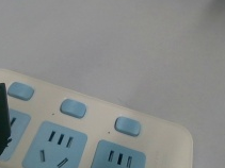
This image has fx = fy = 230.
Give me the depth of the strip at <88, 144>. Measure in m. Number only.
0.159
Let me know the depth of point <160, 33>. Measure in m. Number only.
0.270
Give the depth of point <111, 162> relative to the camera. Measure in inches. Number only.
6.1
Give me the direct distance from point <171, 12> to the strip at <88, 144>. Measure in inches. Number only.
8.2
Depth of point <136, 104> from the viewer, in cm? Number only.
21.7
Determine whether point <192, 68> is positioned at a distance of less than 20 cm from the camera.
no
